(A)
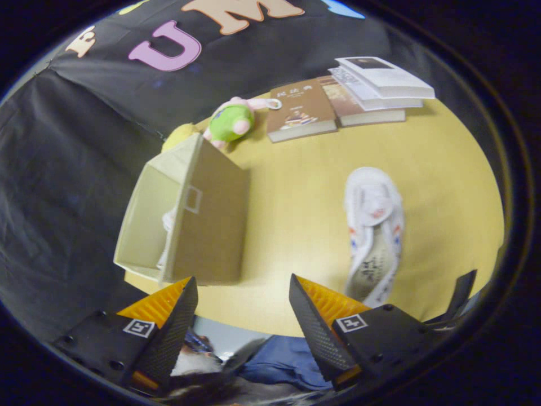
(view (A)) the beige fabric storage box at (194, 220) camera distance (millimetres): 251
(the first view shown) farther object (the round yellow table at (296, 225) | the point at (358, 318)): round yellow table at (296, 225)
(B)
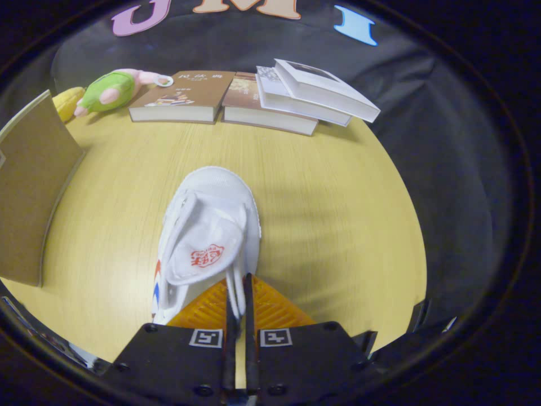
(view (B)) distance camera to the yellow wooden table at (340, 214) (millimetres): 252
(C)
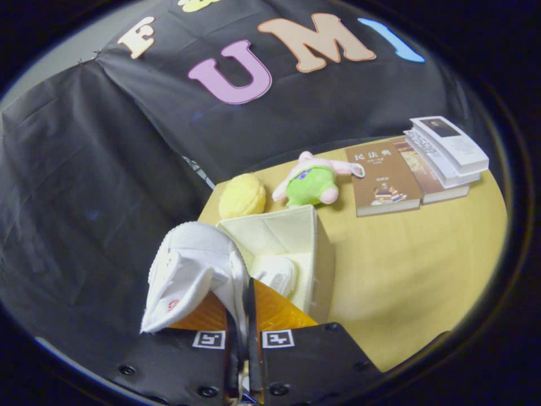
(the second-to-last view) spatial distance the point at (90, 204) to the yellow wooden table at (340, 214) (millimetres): 350
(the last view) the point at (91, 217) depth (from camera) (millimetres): 435
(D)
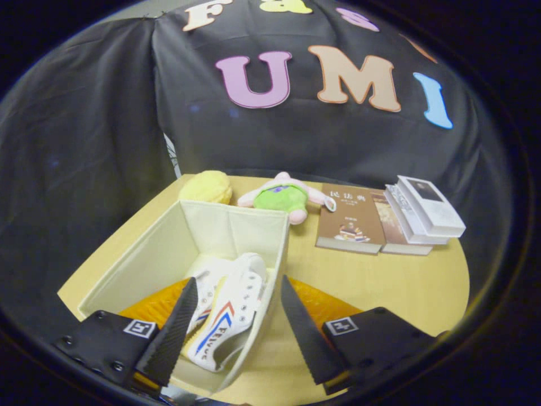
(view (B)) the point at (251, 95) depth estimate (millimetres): 302
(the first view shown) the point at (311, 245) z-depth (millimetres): 295
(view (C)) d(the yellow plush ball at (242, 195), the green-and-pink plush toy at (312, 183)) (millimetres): 232
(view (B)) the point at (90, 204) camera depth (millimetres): 157
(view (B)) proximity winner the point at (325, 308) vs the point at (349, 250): point at (325, 308)
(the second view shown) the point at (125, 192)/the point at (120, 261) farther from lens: point at (125, 192)
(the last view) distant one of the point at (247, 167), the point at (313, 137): point at (247, 167)
